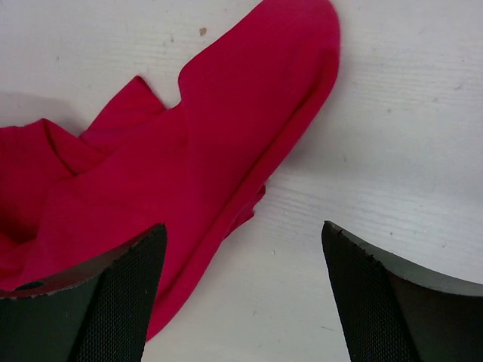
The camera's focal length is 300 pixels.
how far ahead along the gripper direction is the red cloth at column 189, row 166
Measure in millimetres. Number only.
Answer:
66
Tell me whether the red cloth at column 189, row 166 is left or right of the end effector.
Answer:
left
